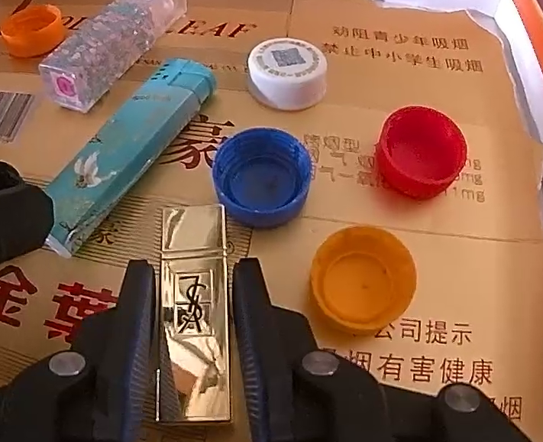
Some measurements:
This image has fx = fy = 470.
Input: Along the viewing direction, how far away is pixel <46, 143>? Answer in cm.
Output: 16.0 cm
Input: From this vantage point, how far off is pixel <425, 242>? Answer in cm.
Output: 14.7 cm
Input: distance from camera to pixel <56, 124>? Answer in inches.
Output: 6.5 in
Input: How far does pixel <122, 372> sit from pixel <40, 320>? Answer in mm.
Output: 67 mm
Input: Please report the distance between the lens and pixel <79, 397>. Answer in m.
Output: 0.074 m
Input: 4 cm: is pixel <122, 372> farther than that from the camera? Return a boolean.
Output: True
